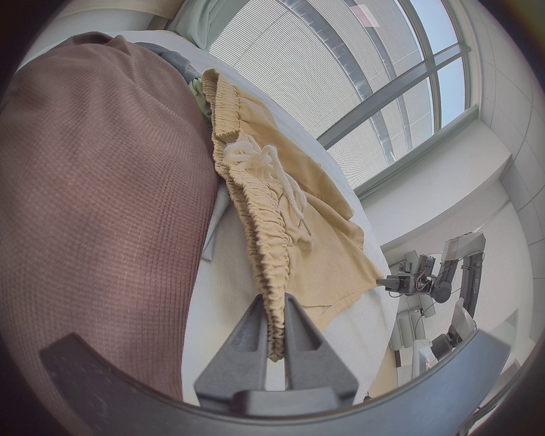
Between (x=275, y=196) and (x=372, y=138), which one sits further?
(x=372, y=138)

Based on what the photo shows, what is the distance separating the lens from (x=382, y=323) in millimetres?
324

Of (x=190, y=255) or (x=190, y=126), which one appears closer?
(x=190, y=255)

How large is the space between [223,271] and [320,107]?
4.974 feet

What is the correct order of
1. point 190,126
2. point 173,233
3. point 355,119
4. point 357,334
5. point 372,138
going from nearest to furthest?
point 173,233, point 190,126, point 357,334, point 355,119, point 372,138

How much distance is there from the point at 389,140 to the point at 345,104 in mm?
739

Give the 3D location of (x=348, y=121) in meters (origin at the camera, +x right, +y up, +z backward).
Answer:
(0.739, 0.940, -1.170)

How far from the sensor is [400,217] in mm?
1549

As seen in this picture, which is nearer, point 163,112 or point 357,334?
point 163,112

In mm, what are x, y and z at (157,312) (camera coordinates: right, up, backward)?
(-59, -48, -55)

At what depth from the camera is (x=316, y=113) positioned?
115.1 centimetres

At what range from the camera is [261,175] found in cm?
11.7

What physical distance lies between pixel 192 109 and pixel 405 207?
2302mm

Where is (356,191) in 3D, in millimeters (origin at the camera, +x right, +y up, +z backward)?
(1173, 378, -1852)

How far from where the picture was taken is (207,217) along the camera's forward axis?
107 millimetres

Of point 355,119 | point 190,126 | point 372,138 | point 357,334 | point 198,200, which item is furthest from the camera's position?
point 372,138

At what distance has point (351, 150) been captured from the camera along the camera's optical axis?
1.42m

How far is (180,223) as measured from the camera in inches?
3.29

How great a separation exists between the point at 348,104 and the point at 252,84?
943mm

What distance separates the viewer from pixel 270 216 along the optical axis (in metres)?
0.10

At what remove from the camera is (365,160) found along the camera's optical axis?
1.56 meters

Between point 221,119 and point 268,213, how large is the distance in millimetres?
124

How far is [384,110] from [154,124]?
1.82m
